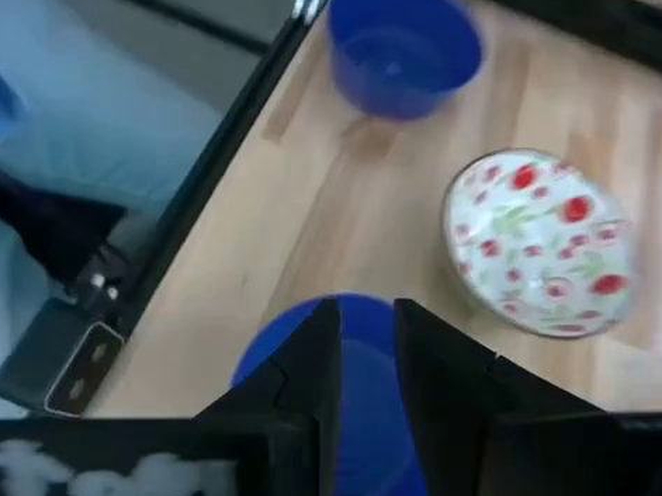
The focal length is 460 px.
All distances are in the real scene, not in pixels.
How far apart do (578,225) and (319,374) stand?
280 millimetres

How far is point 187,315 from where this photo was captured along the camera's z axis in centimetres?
26.5

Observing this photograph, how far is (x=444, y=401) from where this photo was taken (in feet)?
0.24

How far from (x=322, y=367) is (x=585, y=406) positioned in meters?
0.04

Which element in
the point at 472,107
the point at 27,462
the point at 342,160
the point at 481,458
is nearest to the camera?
the point at 27,462

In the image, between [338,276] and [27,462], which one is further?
[338,276]

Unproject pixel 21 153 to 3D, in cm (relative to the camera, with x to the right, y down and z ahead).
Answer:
(-33.4, -10.2, 49.1)

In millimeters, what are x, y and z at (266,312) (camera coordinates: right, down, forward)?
(-38, 39, 273)

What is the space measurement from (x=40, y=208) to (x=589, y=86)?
61.0 centimetres

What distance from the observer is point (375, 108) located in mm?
339

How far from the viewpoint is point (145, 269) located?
27.0 cm

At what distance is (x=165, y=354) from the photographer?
0.25 metres

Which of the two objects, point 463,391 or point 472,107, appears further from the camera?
point 472,107

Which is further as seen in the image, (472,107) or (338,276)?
(472,107)

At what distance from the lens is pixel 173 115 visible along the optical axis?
51.2 cm

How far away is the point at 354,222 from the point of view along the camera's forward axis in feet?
1.01

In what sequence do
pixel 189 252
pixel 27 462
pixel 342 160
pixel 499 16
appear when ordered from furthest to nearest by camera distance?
pixel 499 16 > pixel 342 160 > pixel 189 252 > pixel 27 462

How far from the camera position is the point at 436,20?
347 millimetres

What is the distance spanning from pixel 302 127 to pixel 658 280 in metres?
0.28

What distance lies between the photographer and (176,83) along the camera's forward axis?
546 mm

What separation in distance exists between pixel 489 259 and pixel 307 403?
0.27 m

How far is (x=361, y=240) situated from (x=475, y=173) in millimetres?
83

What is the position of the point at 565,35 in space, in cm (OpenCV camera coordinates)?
(22.1, -19.9, 42.4)
